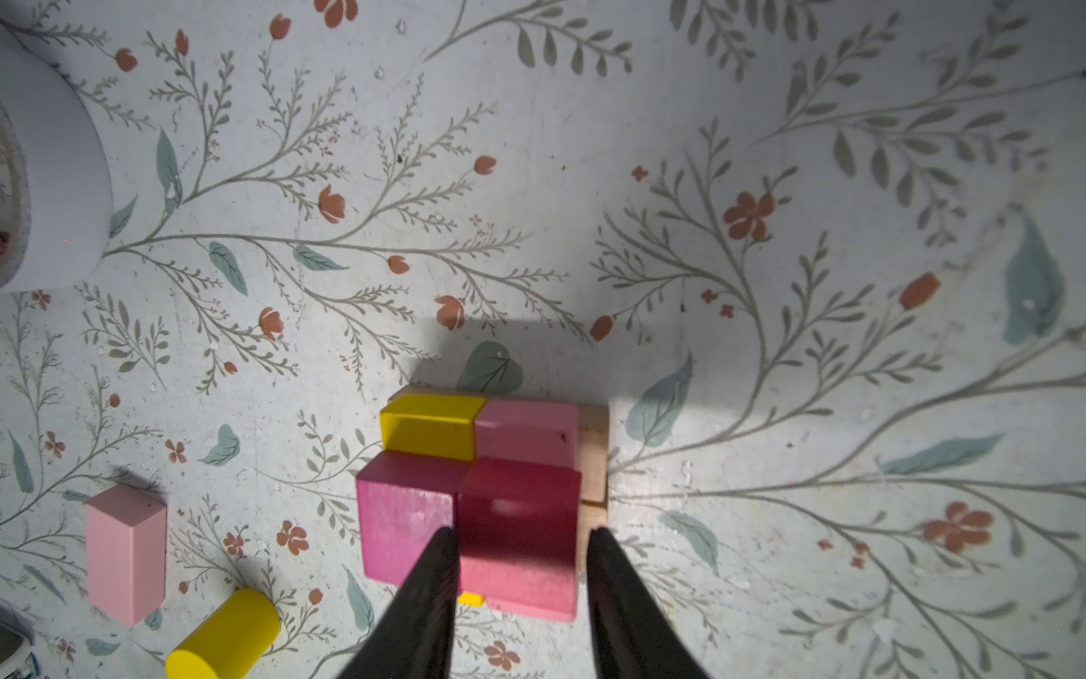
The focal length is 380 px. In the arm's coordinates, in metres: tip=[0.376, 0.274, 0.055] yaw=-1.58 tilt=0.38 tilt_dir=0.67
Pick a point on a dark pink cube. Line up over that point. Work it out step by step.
Dark pink cube: pixel (516, 499)
Where the gripper would land: (520, 548)
Offset right in the picture ≈ -0.001 m
Offset up in the picture ≈ 0.012 m
Picture right, in the arm's axes = (cos(yaw), sin(yaw)) = (cos(-1.58), sin(-1.58)) = (-0.009, -1.000)
Picture up, in the arm's axes = (-sin(yaw), cos(yaw)) = (1.000, -0.009)
Move = offset right × picture right + offset up × picture up = -0.001 × (-0.009, -1.000) + 0.012 × (1.000, -0.009) = (0.012, 0.001) m
Target = tip + move = (0.376, 0.274) + (0.012, 0.001) = (0.388, 0.275) m
Distance to move = √(0.012² + 0.001²) = 0.012 m
Lined up already (within 0.02 m)? 0.012 < 0.02, so yes
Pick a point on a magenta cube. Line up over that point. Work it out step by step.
Magenta cube: pixel (402, 511)
Where the gripper would land: (520, 548)
Offset right in the picture ≈ -0.032 m
Offset up in the picture ≈ 0.005 m
Picture right, in the arm's axes = (cos(yaw), sin(yaw)) = (cos(-1.58), sin(-1.58)) = (-0.009, -1.000)
Picture up, in the arm's axes = (-sin(yaw), cos(yaw)) = (1.000, -0.009)
Move = offset right × picture right + offset up × picture up = -0.032 × (-0.009, -1.000) + 0.005 × (1.000, -0.009) = (0.005, 0.032) m
Target = tip + move = (0.376, 0.274) + (0.005, 0.032) = (0.381, 0.306) m
Distance to move = √(0.005² + 0.032²) = 0.032 m
Lined up already (within 0.02 m)? 0.032 ≥ 0.02, so no
